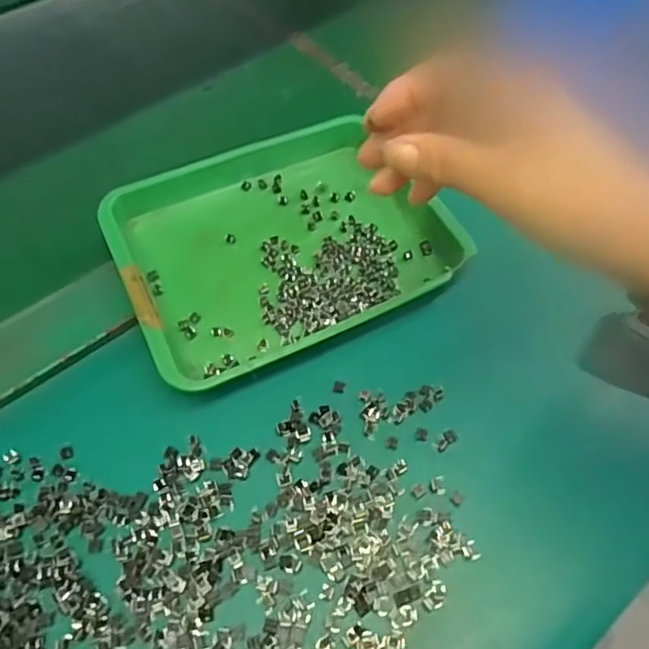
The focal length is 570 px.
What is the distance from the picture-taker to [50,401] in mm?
347

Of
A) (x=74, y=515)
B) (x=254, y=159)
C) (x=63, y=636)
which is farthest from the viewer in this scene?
(x=254, y=159)

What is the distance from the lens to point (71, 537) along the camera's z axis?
299 mm

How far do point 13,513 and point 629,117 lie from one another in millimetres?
902

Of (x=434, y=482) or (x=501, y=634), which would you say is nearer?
(x=501, y=634)

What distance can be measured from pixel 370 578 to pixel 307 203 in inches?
10.04

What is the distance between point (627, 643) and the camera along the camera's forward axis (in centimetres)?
83.0

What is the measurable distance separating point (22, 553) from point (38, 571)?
0.01m

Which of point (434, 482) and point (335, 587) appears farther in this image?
point (434, 482)

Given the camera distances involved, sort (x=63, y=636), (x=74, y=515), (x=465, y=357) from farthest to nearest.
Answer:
1. (x=465, y=357)
2. (x=74, y=515)
3. (x=63, y=636)

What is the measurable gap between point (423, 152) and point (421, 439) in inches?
6.24

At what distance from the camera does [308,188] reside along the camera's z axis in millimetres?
424

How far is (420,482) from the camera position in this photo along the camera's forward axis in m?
0.31

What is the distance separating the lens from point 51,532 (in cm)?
30.1

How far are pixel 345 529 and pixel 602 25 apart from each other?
0.85 m

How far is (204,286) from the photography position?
1.262 ft

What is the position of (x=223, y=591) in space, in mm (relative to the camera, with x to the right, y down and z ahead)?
(-50, 132, 283)

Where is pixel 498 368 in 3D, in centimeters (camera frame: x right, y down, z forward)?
(10.6, 2.7, 35.2)

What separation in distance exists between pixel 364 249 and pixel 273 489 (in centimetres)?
17.4

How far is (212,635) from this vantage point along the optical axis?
0.889 ft

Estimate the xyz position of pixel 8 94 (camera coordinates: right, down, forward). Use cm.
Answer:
(-28.5, -20.7, 51.8)

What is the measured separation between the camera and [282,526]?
30.0 centimetres

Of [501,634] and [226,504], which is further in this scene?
[226,504]
